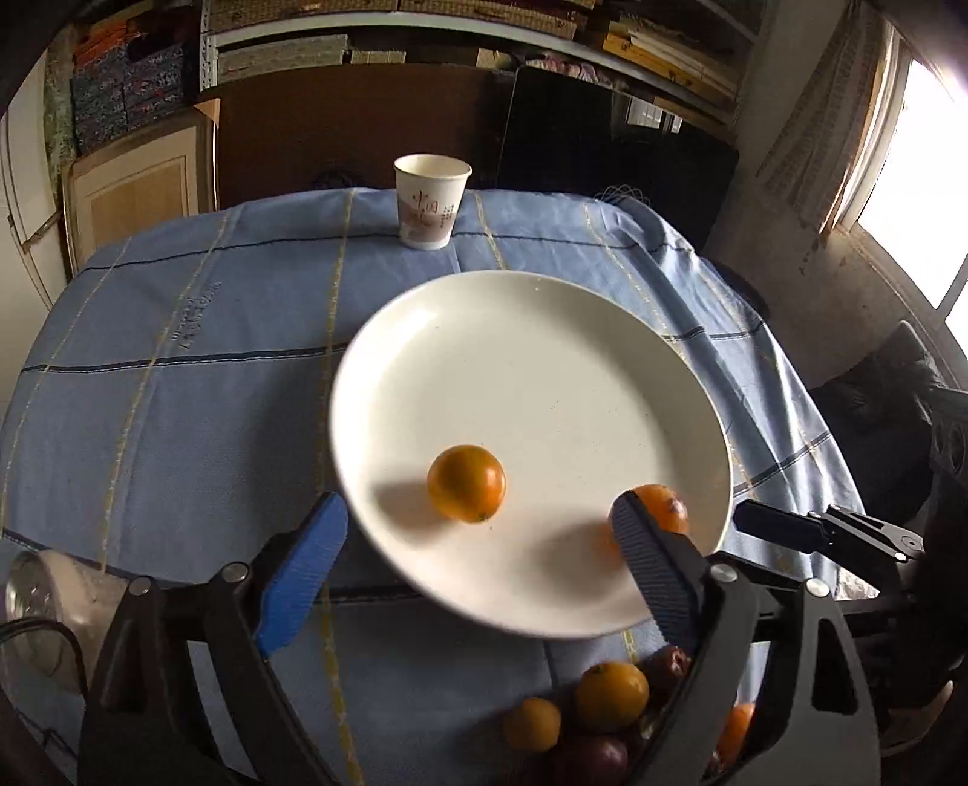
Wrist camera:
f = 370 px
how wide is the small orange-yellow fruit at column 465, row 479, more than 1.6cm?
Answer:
yes
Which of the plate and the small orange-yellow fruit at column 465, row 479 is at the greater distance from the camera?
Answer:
the plate
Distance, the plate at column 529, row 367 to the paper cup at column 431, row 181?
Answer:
around 18.4cm
